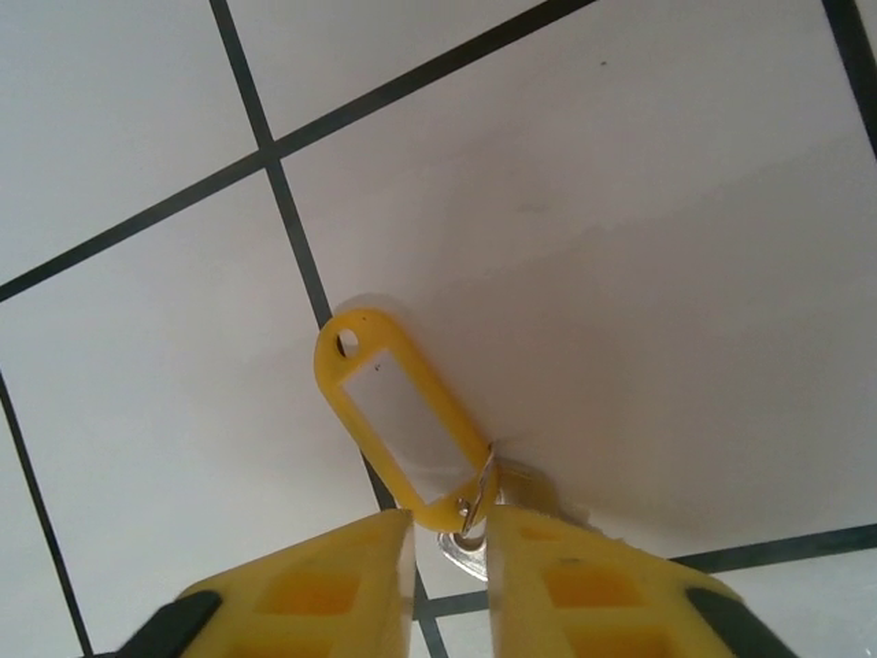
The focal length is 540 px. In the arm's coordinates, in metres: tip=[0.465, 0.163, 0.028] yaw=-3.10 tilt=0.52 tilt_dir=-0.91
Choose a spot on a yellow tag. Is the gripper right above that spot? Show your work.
Yellow tag: at (393, 405)
Going straight down, the gripper lands at: (469, 509)
Error right in the picture ≈ -0.015 m
Error up in the picture ≈ 0.020 m
Picture right, in the arm's axes = (cos(yaw), sin(yaw)) = (cos(-3.10), sin(-3.10)) = (-0.999, -0.042)
Picture up, in the arm's axes = (-sin(yaw), cos(yaw)) = (0.042, -0.999)
Move = error right × picture right + error up × picture up = -0.015 × (-0.999, -0.042) + 0.020 × (0.042, -0.999) = (0.016, -0.019) m
Target = tip + move = (0.465, 0.163) + (0.016, -0.019) = (0.481, 0.144) m
Length of the move = √(0.016² + (-0.019)²) = 0.025 m
Lined up (within 0.02 m)? 0.025 ≥ 0.02, so no
